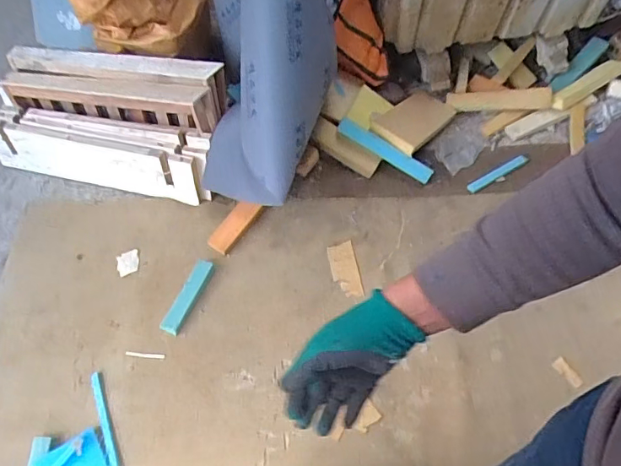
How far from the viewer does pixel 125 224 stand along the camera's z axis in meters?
1.58

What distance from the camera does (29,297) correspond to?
4.639ft

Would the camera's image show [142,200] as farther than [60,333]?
Yes

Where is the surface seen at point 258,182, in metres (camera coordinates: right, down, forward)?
(-0.151, -0.145, 1.434)

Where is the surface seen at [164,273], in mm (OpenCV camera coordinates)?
(-457, 128, 1539)

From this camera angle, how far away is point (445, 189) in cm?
163.9

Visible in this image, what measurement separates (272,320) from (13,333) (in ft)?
2.39

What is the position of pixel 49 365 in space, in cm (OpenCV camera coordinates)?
(-73.0, 36.9, 135.7)

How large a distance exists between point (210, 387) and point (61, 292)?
53.5 cm

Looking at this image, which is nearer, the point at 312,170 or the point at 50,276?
the point at 50,276

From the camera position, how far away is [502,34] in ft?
5.34

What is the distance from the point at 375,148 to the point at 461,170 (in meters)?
0.30

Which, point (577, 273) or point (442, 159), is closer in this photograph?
point (577, 273)

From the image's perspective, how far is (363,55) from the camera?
1687 millimetres

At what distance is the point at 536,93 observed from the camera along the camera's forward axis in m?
1.70

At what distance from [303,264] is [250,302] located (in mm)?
196

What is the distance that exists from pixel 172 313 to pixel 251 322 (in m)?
0.23

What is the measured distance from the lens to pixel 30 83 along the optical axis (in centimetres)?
151.4

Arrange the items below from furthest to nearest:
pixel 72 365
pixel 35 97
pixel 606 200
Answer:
pixel 35 97
pixel 72 365
pixel 606 200

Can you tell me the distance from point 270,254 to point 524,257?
114.2 centimetres

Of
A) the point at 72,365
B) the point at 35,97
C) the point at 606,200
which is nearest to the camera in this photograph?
the point at 606,200

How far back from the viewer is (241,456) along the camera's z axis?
4.280ft

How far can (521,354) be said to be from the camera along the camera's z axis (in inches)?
53.94
